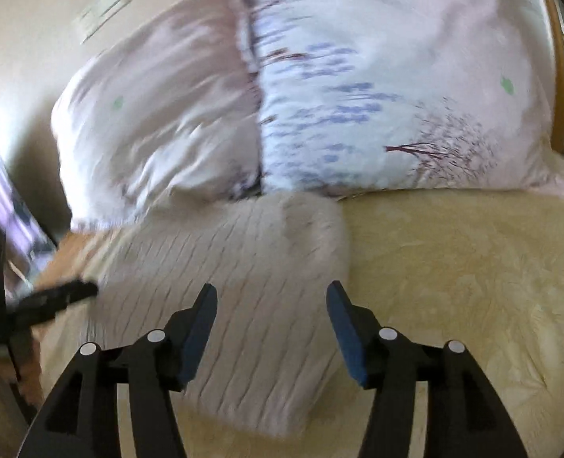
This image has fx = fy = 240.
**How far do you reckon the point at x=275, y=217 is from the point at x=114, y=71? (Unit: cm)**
~34.1 centimeters

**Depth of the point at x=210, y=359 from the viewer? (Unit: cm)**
Approximately 13.6 centimeters.

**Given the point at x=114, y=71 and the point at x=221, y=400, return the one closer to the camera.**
That would be the point at x=221, y=400.

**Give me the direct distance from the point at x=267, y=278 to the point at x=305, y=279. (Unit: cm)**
I get 2.6 centimeters.

